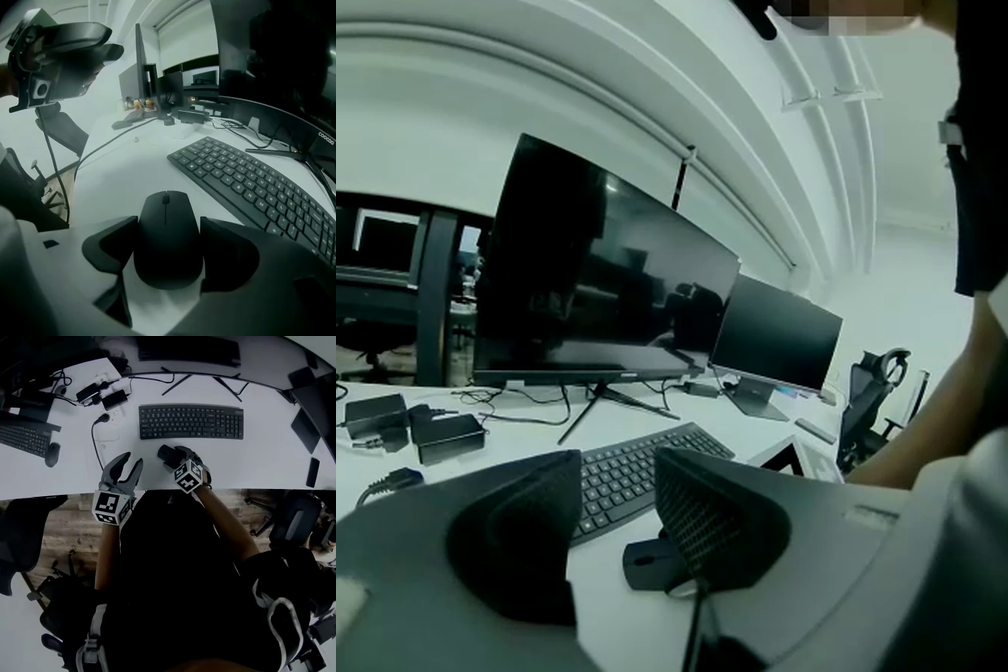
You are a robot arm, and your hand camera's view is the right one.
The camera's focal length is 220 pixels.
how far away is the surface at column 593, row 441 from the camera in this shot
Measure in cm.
38.2cm, roughly.

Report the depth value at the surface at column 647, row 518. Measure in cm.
Roughly 25.7cm.

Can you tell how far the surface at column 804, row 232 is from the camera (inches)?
The camera is 70.2in from the surface at column 804, row 232.

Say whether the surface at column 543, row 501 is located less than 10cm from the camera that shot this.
Yes.

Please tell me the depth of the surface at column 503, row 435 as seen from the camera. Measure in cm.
Somewhere near 29.3cm.

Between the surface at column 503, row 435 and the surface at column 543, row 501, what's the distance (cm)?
My estimate is 34.5cm.

